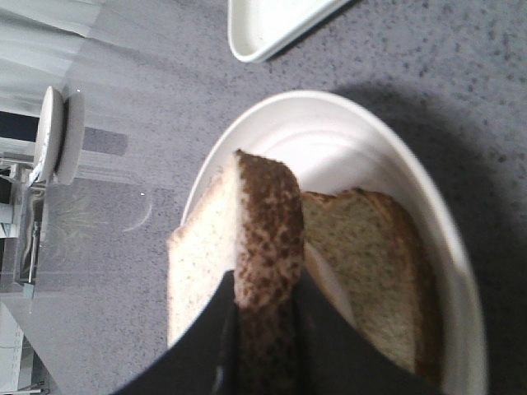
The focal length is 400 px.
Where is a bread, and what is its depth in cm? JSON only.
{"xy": [365, 234], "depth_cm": 13.9}
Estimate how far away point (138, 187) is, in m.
0.40
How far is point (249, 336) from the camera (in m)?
0.09
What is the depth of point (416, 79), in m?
0.16
